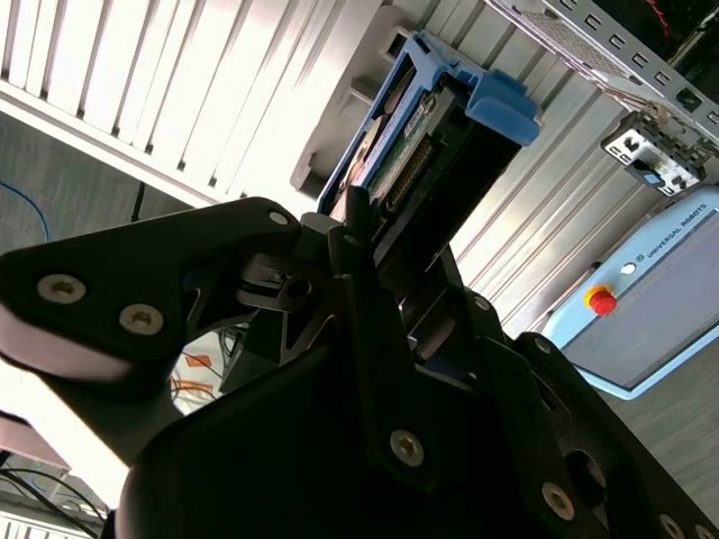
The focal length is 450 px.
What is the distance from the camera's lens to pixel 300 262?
4.42 inches

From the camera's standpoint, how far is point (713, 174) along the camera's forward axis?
0.512 meters

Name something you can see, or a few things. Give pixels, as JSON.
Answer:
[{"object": "disk", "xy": [419, 139]}]

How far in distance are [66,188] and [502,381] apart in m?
1.699

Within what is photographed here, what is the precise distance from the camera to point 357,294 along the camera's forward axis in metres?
0.097

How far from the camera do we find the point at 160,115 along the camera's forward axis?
19.57 inches

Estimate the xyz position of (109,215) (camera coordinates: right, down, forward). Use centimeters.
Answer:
(-84.3, -17.7, 149.4)

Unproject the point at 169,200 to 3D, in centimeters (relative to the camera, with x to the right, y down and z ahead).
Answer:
(-62.4, -22.0, 145.8)

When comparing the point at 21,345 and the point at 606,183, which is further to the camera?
the point at 606,183

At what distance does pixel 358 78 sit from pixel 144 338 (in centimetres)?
45.0

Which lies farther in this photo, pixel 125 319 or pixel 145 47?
pixel 145 47

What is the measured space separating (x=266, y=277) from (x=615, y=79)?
1.248 feet

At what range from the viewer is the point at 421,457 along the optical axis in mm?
69

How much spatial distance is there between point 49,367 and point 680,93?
388 millimetres

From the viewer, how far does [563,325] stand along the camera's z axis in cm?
58.4

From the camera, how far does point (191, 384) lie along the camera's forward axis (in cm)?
171.5

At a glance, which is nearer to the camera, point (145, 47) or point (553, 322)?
point (145, 47)

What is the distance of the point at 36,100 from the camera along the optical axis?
48.9cm
